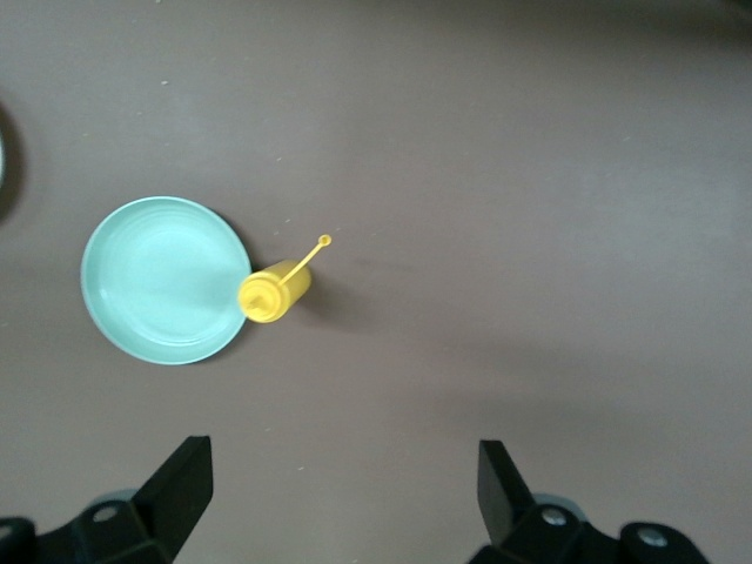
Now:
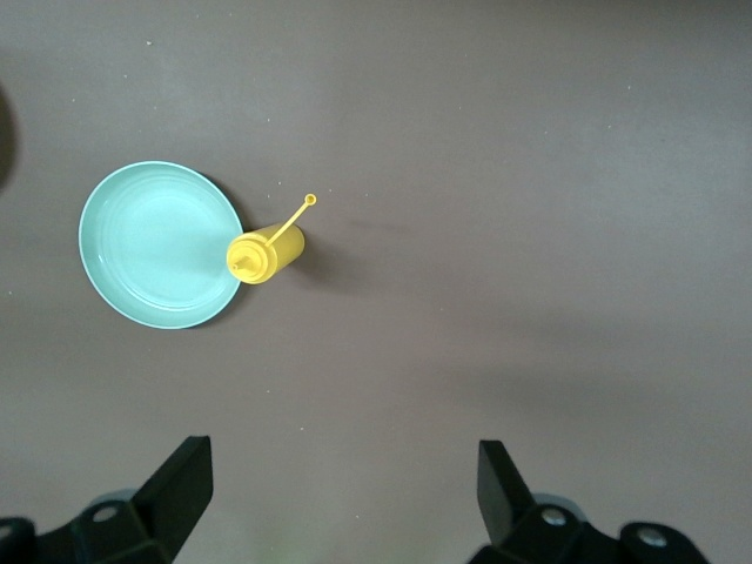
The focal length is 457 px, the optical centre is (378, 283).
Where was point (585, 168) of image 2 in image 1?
[586, 213]
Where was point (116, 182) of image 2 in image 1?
[124, 216]
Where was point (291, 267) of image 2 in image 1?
[298, 304]
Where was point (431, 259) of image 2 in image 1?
[436, 298]
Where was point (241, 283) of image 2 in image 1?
[246, 320]
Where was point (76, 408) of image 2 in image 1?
[67, 445]
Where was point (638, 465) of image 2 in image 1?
[640, 508]
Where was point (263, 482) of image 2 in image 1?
[259, 524]
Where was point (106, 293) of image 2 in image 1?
[107, 327]
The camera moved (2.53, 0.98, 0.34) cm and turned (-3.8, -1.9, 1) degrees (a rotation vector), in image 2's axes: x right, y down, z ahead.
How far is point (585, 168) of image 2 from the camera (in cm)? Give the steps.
Match in image 1: (586, 213)
Lens distortion: small
Corrected for the turn = (586, 213) rotated by (3.8, 1.9, -1) degrees = (606, 176)
Shift in x = 606 - 585 = 21 px
Pixels from centre = 606 - 378 = 228 px
Depth = (focal length * move right - pixels from centre * move ahead) / shift = (457 * 2.53 - 228 * 0.34) / 21 = (1156.21 - 77.52) / 21 = 1078.69 / 21 = 51.4 cm
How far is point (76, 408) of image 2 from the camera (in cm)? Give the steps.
Match in image 1: (67, 445)
Lens distortion: small
Corrected for the turn = (67, 445) rotated by (3.8, 1.9, -1) degrees = (97, 414)
Shift in x = 97 - 76 = 21 px
Pixels from centre = 97 - 378 = -281 px
Depth = (focal length * move right - pixels from centre * move ahead) / shift = (457 * 2.53 - (-281) * 0.34) / 21 = (1156.21 - (-95.54)) / 21 = 1251.75 / 21 = 59.6 cm
